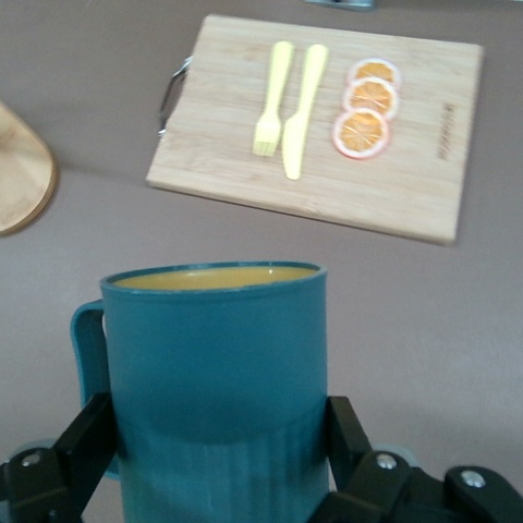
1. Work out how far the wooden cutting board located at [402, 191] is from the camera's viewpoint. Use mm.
426 mm
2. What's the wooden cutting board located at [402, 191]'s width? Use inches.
12.7 in
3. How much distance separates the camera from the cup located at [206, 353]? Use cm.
11.0 cm
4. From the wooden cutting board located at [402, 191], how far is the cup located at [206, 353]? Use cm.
37.1 cm
